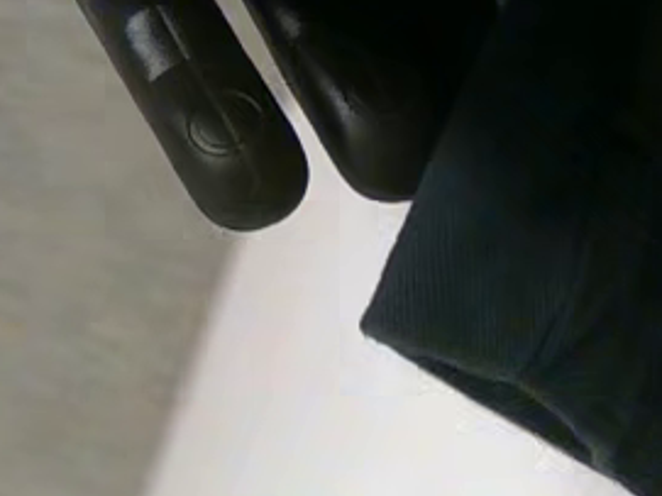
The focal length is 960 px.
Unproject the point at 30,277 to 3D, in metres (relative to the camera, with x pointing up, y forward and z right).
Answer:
(-0.020, 0.715, -0.205)

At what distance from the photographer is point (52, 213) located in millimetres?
713

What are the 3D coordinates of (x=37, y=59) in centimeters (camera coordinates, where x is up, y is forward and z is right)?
(13.0, 69.4, -19.7)

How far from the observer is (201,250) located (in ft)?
2.48

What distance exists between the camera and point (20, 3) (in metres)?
0.68

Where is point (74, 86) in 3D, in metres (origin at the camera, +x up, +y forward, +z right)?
(0.113, 0.705, -0.176)

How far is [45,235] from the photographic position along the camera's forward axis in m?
0.71

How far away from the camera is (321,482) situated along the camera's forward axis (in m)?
0.51

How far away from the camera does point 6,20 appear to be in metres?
0.68

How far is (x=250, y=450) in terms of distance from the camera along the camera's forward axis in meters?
0.60

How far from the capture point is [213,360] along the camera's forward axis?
72.1cm

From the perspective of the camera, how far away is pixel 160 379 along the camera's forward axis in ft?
2.49

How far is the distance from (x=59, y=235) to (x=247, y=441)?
0.22 m
